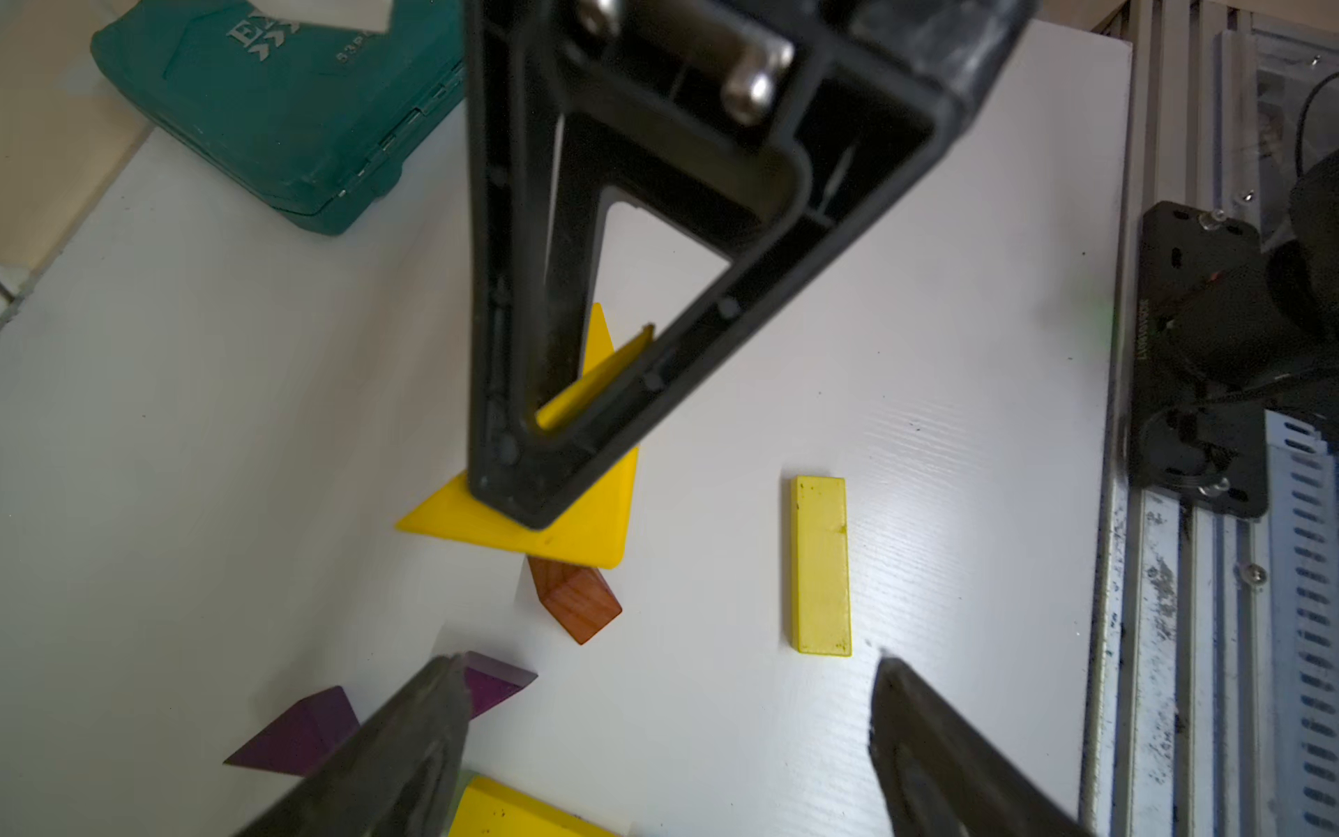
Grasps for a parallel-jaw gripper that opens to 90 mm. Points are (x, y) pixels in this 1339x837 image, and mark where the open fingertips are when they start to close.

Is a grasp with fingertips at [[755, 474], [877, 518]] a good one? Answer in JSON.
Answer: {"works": true}

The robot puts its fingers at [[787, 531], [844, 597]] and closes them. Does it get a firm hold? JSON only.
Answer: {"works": false, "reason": "too_narrow"}

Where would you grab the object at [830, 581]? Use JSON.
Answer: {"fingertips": [[771, 559], [860, 564]]}

